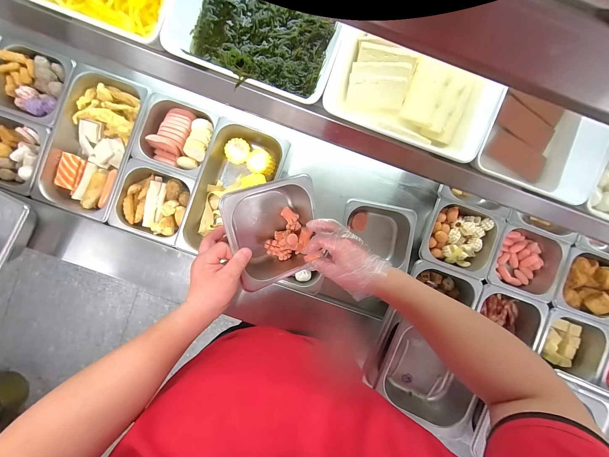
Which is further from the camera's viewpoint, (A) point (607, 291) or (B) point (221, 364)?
(A) point (607, 291)

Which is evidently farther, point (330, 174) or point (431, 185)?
point (330, 174)

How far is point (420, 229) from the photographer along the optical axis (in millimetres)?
685

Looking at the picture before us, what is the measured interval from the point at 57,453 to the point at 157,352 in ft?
0.357

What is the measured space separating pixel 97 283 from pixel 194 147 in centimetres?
122.0

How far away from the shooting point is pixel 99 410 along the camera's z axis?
27.0 centimetres

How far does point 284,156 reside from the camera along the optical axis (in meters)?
0.601

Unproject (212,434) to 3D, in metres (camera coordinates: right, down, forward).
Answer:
(-0.082, 0.185, 0.230)

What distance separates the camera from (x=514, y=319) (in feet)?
2.168

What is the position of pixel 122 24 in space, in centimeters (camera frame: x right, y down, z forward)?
(-22.8, -25.6, 32.1)

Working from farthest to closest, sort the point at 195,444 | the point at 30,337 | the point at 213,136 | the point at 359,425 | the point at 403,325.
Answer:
the point at 30,337, the point at 213,136, the point at 403,325, the point at 359,425, the point at 195,444

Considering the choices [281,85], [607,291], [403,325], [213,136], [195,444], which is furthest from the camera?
[607,291]

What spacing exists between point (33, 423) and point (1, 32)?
0.963m

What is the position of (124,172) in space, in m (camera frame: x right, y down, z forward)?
(-0.413, -0.130, 0.590)

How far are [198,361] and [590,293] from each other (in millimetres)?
946

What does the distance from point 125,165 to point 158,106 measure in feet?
0.508

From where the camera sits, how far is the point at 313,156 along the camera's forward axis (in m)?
0.777

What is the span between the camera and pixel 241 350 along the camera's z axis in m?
0.362

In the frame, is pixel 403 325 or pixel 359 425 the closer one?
pixel 359 425

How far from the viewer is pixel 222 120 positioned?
597mm

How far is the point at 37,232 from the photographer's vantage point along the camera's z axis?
1.922ft

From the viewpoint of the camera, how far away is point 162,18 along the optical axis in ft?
0.990

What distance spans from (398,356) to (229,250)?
386mm
